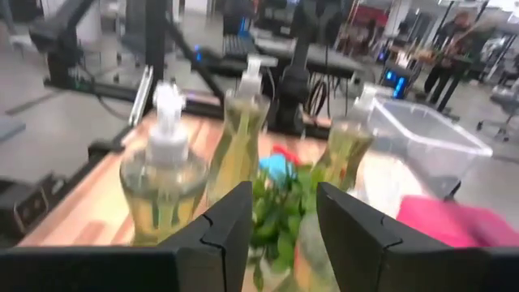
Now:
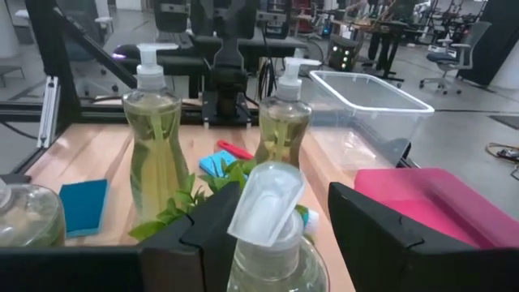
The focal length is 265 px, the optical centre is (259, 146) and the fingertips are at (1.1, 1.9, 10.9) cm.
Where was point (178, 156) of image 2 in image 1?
[254, 152]
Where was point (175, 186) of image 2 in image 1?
[246, 176]
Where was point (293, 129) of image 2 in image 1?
[359, 146]
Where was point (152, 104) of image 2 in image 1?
[247, 104]
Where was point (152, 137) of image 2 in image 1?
[239, 132]
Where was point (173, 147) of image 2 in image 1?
[252, 143]
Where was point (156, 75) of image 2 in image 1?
[254, 81]
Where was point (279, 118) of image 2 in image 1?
[348, 134]
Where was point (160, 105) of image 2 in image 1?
[252, 106]
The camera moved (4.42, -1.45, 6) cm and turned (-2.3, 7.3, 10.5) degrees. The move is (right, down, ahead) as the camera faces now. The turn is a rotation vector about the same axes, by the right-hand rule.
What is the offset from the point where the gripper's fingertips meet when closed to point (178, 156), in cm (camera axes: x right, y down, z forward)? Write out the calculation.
Same point in image 1: (254, 152)
Lens distortion: small
Corrected for the turn = (254, 152) rotated by (2.3, -7.3, -10.5) degrees = (220, 145)
Shift in x = 220 - 178 = 42 px
Pixels from centre = 220 - 259 = -39 px
Depth = (focal length * move right - pixels from centre * move ahead) / shift = (265 * 4.42 - (-39) * 6) / 42 = (1171.3 - (-234)) / 42 = 1405.3 / 42 = 33.5 cm
Right of the camera ~ -10.4 cm
Down from the camera ~ 1.4 cm
Offset = (right, down, depth) - fingertips = (-10.4, 1.4, 33.5) - (1.1, 1.9, 10.9) = (-11.5, -0.5, 22.6) cm
If I closed now, would that point be between the fingertips? no
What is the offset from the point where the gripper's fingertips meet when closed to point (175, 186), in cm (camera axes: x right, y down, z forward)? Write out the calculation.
Same point in image 1: (246, 176)
Lens distortion: small
Corrected for the turn = (246, 176) rotated by (2.3, -7.3, -10.5) degrees = (217, 171)
Shift in x = 217 - 175 = 42 px
Pixels from centre = 217 - 259 = -42 px
Depth = (focal length * move right - pixels from centre * move ahead) / shift = (265 * 4.42 - (-42) * 6) / 42 = (1171.3 - (-252)) / 42 = 1423.3 / 42 = 33.9 cm
Right of the camera = (x - centre x) * depth / focal length = (175 - 259) * 33.9 / 265 = -10.7 cm
Down from the camera = (y - centre y) * depth / focal length = (186 - 146) * 33.9 / 265 = 5.1 cm
Offset = (right, down, depth) - fingertips = (-10.7, 5.1, 33.9) - (1.1, 1.9, 10.9) = (-11.8, 3.2, 23.0) cm
If I closed now, would that point be between the fingertips? no
